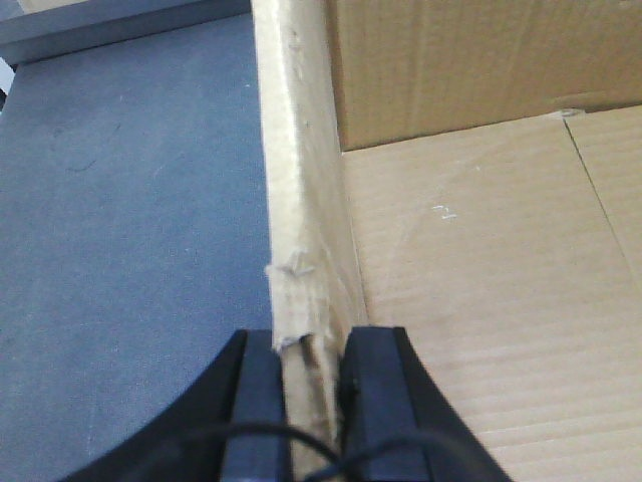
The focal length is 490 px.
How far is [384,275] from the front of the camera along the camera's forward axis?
299 mm

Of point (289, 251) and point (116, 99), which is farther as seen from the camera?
point (116, 99)

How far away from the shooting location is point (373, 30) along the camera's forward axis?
0.828ft

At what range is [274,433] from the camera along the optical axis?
0.074 meters

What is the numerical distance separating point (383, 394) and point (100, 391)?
1.586 feet

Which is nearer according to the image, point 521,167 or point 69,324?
point 521,167

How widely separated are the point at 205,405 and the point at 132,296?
1.647 ft

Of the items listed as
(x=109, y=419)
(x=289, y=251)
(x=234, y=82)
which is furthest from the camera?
(x=234, y=82)

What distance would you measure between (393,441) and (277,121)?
2.72 inches

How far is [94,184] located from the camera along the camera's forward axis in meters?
0.646

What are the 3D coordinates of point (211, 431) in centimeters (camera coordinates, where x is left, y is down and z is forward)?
(1.4, 3.0, 7.2)

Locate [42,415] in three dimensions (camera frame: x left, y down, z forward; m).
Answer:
(0.259, 0.189, 0.488)

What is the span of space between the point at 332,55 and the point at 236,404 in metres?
0.218

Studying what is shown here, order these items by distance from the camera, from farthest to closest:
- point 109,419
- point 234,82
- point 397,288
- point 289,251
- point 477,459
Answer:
point 234,82
point 109,419
point 397,288
point 289,251
point 477,459

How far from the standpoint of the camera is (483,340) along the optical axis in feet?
0.912

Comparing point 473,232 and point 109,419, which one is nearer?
point 473,232

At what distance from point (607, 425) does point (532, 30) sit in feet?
0.667

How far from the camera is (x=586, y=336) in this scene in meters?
0.273

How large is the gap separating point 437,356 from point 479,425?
0.126 feet

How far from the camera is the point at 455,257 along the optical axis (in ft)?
0.989

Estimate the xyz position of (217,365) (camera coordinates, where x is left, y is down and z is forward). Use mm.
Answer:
(17, 27, 92)

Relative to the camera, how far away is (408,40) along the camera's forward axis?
256 mm

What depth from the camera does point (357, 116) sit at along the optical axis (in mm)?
302
